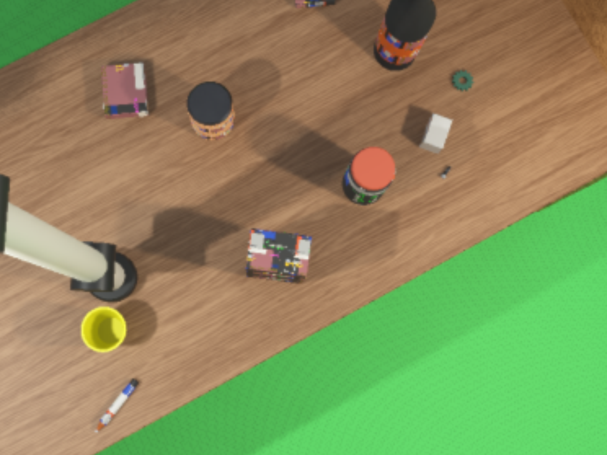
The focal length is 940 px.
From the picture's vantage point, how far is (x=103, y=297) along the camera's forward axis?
1.519 meters

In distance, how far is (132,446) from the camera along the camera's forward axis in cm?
219.7

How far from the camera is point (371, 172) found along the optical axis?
4.765 ft

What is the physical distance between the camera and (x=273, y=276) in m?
1.495

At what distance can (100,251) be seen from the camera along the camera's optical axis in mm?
1346

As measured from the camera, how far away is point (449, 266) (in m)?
2.290

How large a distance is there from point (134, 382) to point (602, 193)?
52.84 inches

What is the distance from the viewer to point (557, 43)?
1.652m

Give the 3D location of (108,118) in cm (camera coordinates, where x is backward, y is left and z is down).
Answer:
(-158.8, 33.3, -18.7)

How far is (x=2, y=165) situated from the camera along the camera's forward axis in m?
1.576

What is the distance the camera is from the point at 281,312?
1565 mm

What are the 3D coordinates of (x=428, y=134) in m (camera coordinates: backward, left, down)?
(-1.573, -0.210, -0.156)

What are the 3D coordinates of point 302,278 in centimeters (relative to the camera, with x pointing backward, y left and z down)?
(-145.5, 0.1, 7.8)
